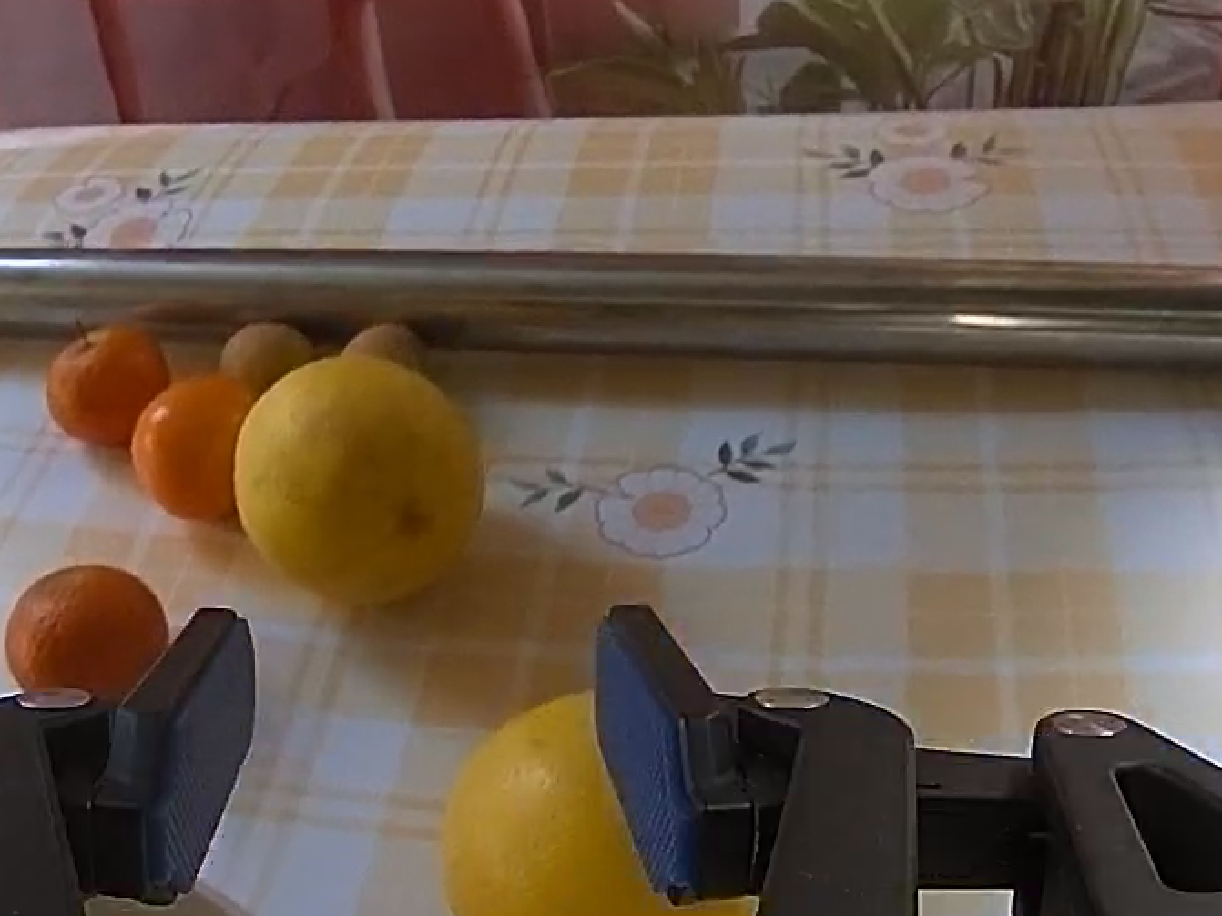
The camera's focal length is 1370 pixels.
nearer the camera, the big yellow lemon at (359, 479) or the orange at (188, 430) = big yellow lemon
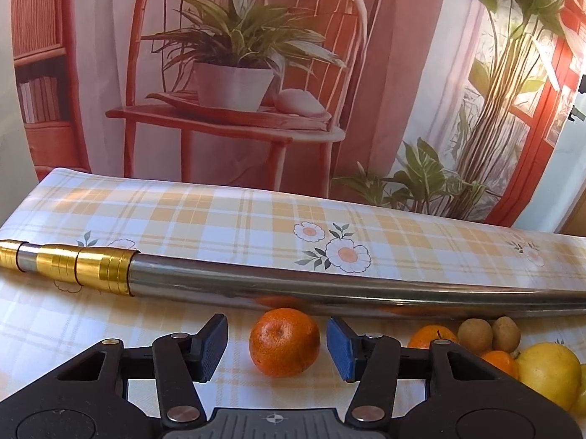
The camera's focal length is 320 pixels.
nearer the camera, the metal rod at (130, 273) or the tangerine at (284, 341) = tangerine
